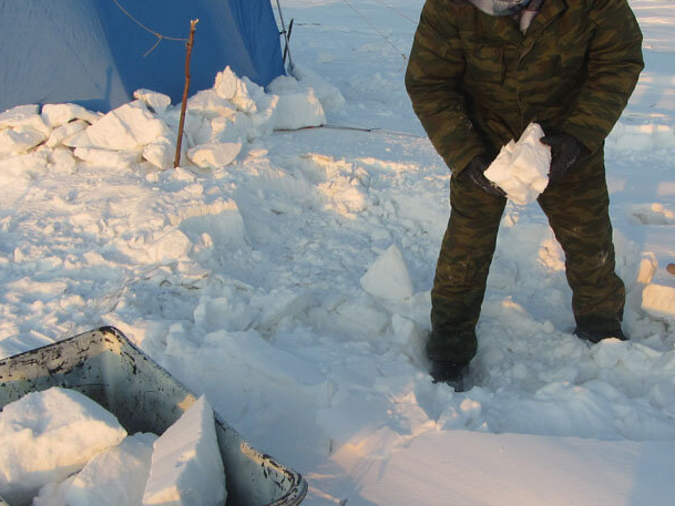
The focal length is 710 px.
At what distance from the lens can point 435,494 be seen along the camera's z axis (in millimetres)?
2166

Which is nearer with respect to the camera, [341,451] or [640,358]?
[341,451]

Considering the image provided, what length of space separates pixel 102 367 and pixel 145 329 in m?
0.47

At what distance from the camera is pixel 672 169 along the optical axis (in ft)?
19.1

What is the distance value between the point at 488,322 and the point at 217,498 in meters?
1.85

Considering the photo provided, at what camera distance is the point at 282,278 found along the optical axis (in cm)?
379

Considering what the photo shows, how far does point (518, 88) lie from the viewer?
257 cm

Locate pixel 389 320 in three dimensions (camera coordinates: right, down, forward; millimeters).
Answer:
(241, 314, 3315)

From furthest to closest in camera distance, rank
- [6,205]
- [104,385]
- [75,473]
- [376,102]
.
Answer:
[376,102] → [6,205] → [104,385] → [75,473]

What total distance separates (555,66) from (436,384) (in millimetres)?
1261

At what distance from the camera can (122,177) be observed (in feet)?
15.3

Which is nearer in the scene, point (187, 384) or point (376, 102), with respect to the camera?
point (187, 384)

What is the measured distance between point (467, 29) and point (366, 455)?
150 cm

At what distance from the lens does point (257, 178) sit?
4.81 metres

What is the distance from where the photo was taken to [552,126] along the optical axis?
2691 millimetres

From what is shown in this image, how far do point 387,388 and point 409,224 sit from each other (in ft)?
6.40

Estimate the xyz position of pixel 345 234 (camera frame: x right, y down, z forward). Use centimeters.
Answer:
(5, -12, 437)

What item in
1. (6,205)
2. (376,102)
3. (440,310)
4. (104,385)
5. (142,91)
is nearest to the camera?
(104,385)

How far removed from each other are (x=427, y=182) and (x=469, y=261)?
6.51 feet

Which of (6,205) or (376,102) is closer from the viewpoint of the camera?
(6,205)

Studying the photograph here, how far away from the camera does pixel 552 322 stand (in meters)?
3.39

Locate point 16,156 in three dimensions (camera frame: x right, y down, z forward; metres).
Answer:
(-2.21, -0.66, 4.79)

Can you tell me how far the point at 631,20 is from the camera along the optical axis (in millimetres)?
2495
